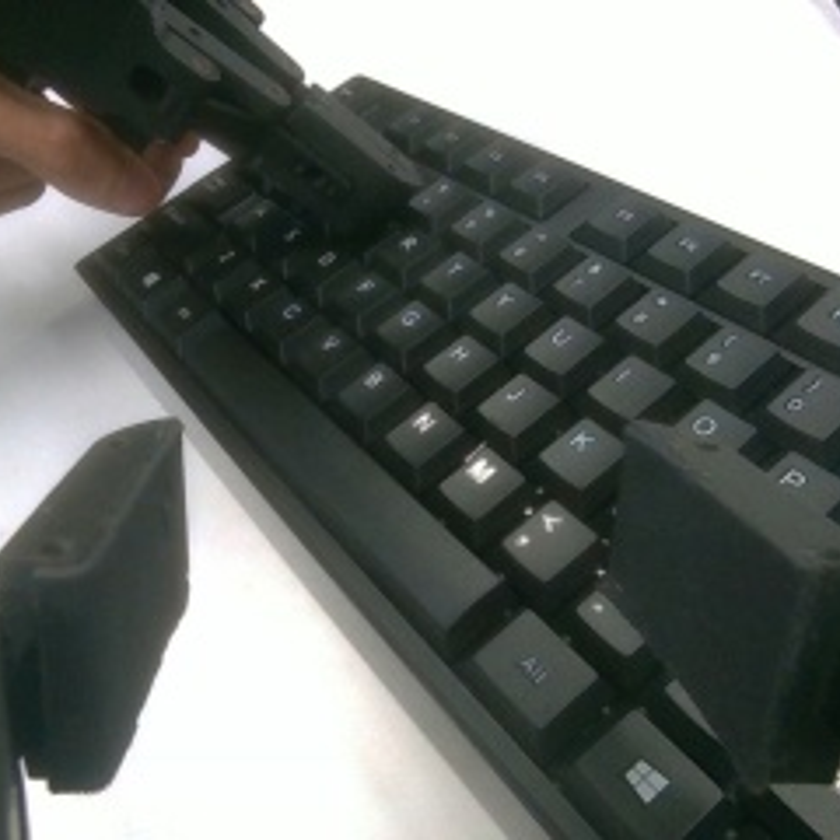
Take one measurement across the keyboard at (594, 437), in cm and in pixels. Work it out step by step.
True size ≈ 12.2 cm
Edge pixels: (374, 622), (804, 263)
Apparent size = √((804 − 374)² + (622 − 263)²) = 560 px
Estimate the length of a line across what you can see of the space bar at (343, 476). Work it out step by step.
True size ≈ 1.6 cm
Edge pixels: (313, 507), (365, 455)
Apparent size = √((365 − 313)² + (507 − 455)²) = 74 px
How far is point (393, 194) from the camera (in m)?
0.21
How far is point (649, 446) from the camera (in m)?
0.09
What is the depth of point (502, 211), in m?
0.21
